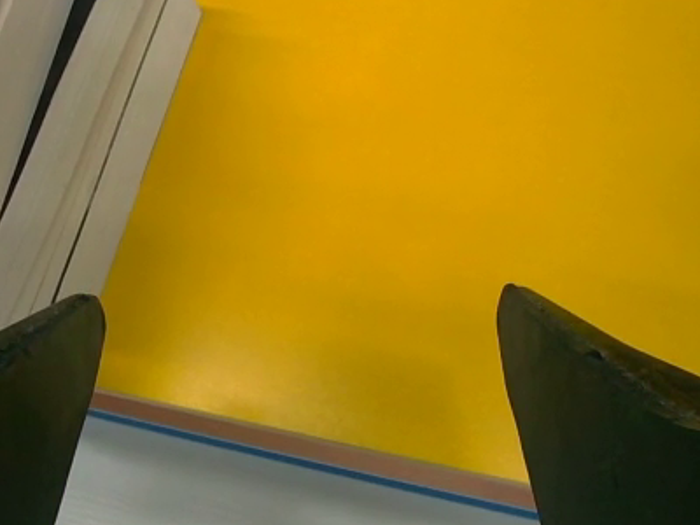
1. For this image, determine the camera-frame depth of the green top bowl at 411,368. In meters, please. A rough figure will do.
no green top bowl in view
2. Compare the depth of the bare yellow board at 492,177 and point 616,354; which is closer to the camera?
point 616,354
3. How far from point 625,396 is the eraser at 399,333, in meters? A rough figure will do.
not visible
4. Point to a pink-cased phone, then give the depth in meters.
can't see any pink-cased phone
